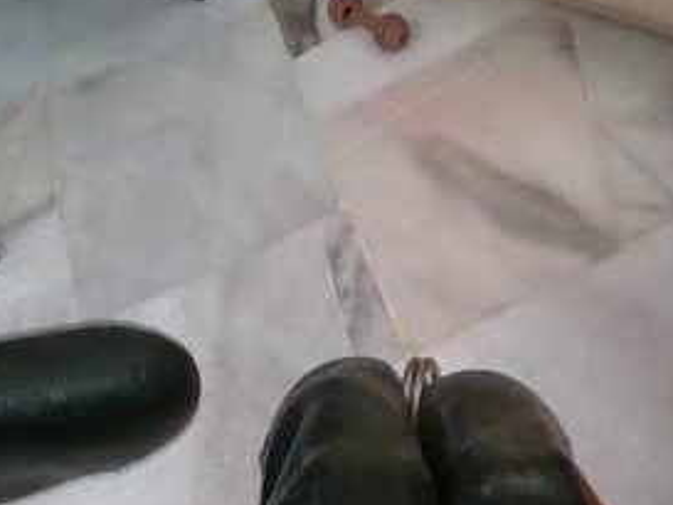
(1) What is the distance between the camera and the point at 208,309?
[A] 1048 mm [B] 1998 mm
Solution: A
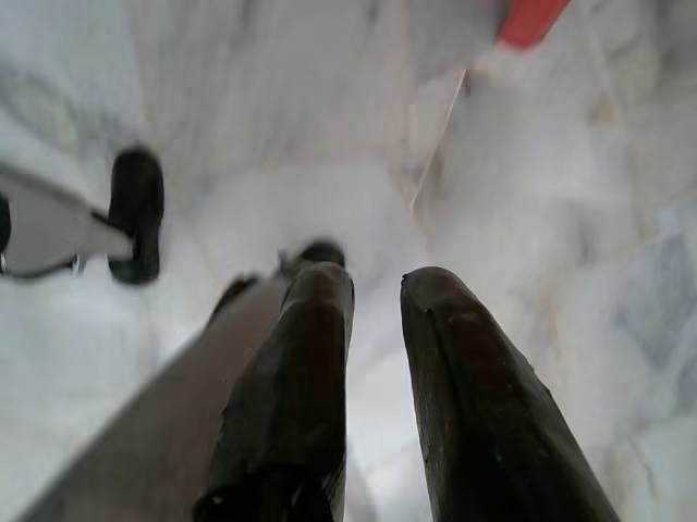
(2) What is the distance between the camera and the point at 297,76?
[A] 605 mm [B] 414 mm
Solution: A
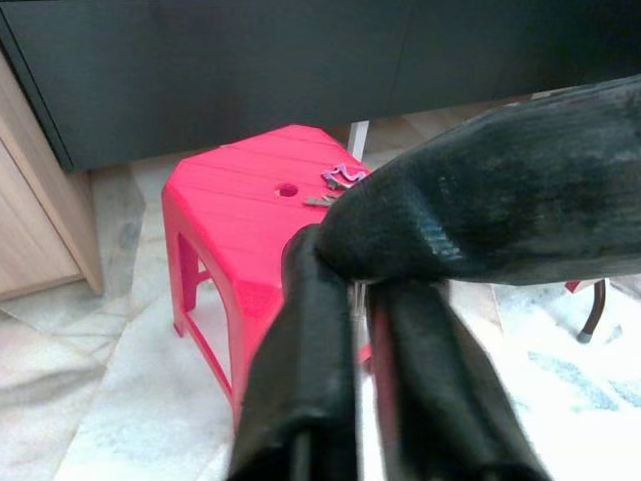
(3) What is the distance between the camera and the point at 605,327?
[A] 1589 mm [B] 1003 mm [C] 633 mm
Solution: B
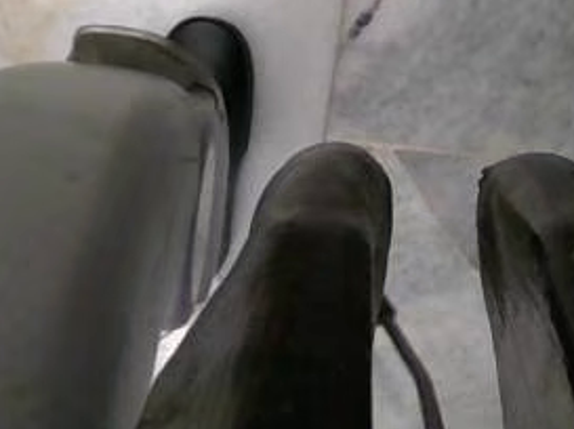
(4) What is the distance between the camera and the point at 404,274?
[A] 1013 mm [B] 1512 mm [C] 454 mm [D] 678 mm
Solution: D
